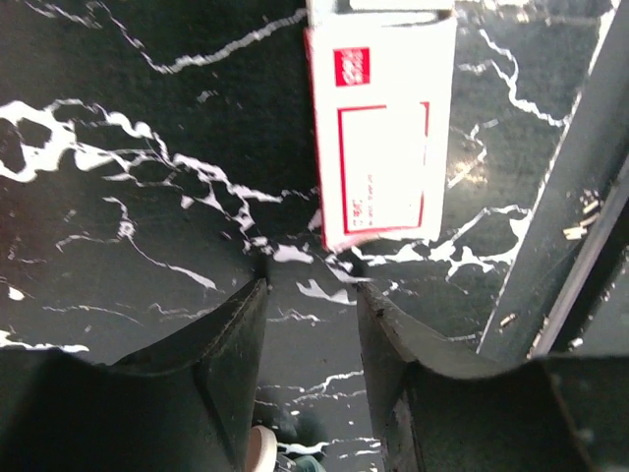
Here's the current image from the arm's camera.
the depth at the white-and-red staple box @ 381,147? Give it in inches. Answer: 4.5 in, roughly.
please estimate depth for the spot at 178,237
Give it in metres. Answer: The camera is 0.140 m from the spot at 178,237.
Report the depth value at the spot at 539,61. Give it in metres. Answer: It's 0.115 m away.
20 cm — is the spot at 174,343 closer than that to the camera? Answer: yep
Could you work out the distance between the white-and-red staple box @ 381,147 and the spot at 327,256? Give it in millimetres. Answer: Around 49 mm, point to point.
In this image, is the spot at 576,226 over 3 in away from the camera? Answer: yep
